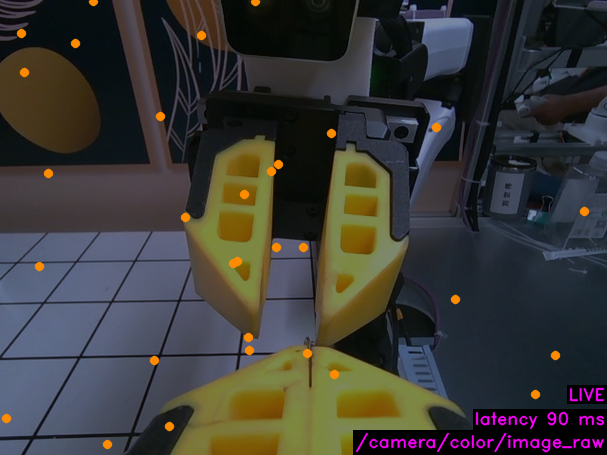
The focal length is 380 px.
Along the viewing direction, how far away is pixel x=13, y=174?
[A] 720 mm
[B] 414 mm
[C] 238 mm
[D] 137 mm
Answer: [A]
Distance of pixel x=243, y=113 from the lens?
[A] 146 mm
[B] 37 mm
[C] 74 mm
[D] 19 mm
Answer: [A]
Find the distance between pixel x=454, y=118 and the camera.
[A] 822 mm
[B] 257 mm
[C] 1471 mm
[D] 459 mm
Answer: [D]
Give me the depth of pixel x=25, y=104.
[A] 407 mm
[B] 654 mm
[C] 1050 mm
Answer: [B]
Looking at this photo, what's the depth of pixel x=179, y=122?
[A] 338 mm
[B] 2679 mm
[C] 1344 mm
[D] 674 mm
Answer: [D]
